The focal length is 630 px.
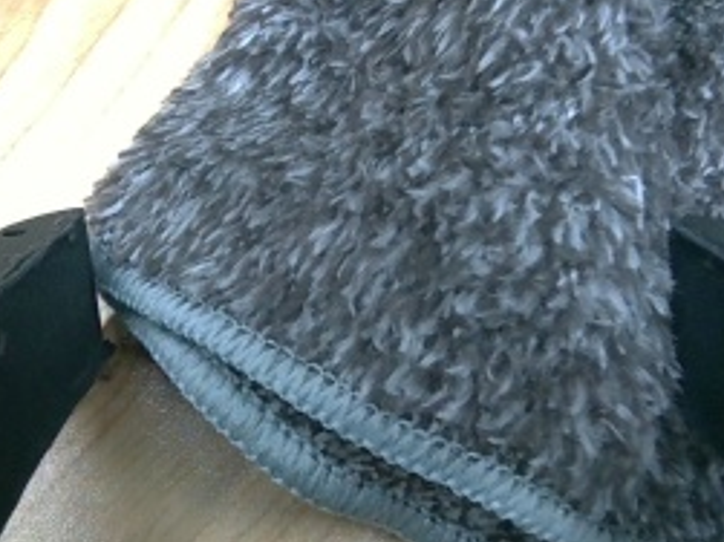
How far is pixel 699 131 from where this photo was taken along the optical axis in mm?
110

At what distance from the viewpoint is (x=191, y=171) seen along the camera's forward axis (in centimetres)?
8.9

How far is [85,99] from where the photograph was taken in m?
0.12

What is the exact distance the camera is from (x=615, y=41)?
10.5cm

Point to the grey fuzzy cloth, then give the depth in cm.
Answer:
(460, 203), 9.9 cm

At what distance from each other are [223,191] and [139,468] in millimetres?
51

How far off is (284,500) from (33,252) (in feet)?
0.18

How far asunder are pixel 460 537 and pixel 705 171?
0.07m

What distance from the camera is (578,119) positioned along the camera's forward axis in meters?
0.10

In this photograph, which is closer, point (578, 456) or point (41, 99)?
point (578, 456)

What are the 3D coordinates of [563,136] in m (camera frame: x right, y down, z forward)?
(0.032, -0.021, 0.102)

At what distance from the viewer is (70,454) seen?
10.2 cm

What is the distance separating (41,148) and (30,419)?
0.192ft

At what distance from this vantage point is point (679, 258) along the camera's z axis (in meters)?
0.09

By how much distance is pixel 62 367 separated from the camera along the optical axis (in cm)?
7.9

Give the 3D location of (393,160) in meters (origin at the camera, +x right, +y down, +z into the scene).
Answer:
(0.005, -0.018, 0.102)

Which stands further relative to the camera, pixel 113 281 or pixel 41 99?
pixel 41 99
